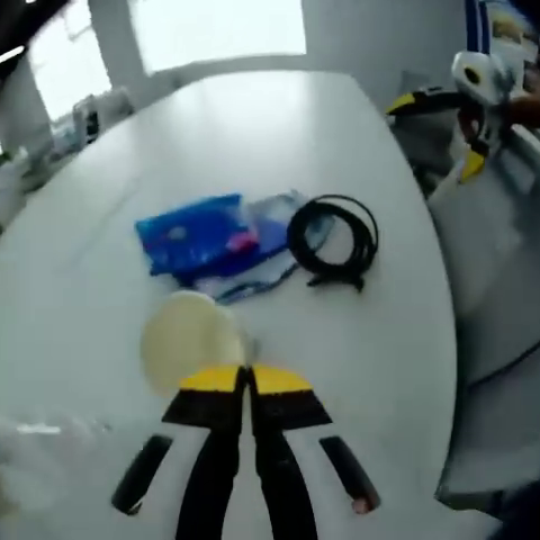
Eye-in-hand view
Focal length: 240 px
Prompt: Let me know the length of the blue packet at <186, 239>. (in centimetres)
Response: ~12.2 cm.

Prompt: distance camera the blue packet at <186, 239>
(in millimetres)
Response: ~266 mm.

